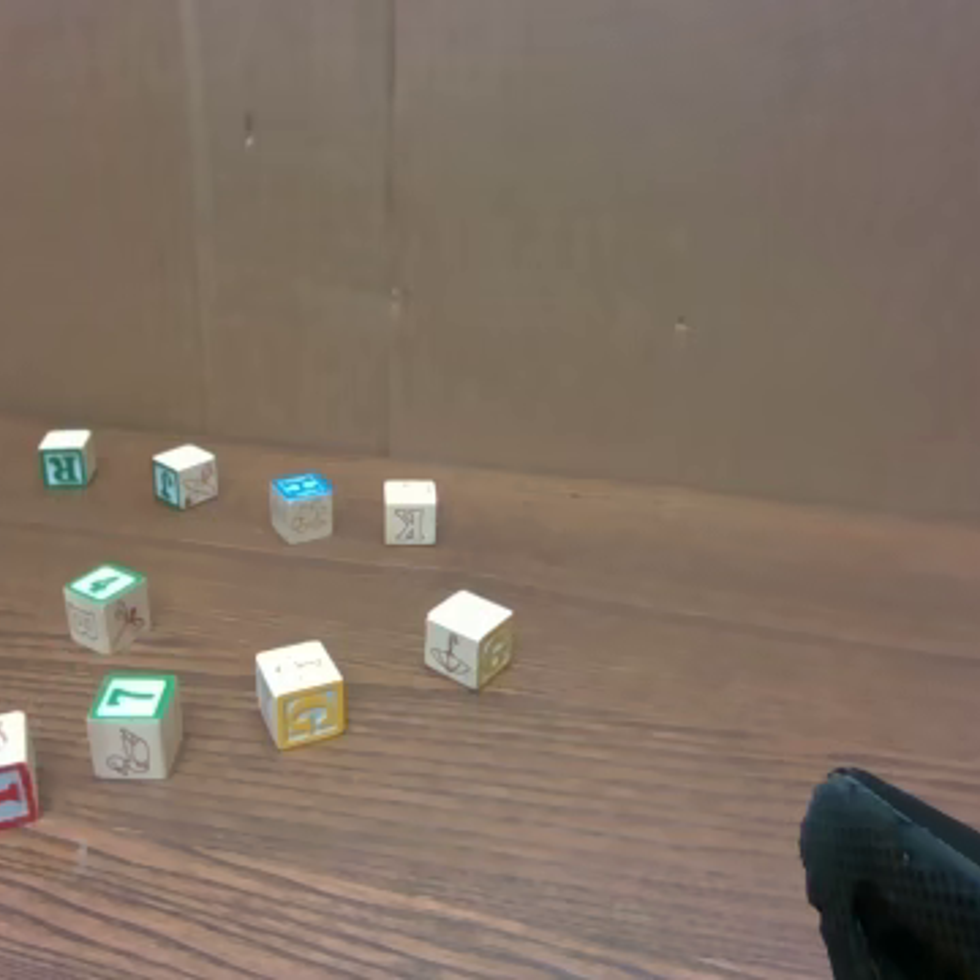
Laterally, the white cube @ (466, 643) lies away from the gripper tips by 0.035 metres to the right.
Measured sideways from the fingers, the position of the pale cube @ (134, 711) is 0.099 metres to the left.
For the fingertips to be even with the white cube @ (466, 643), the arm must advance 0.260 metres.
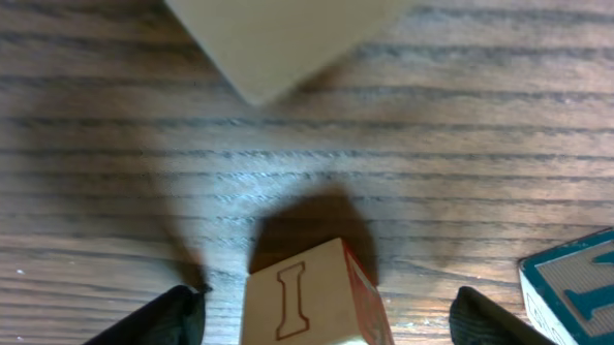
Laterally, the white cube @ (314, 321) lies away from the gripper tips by 0.001 metres to the right.
